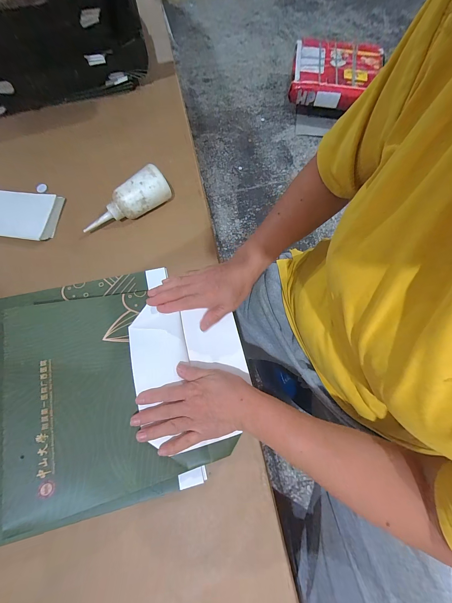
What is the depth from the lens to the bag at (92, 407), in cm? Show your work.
Opposite edges: (111, 294), (111, 511)
True size across the line of sight ≈ 30.3 cm
Size in pixels = 511 - 294 = 217 px
Focal length ≈ 240 px
Depth = focal length · true size / size in pixels = 240 · 30.3 / 217 = 33.5 cm
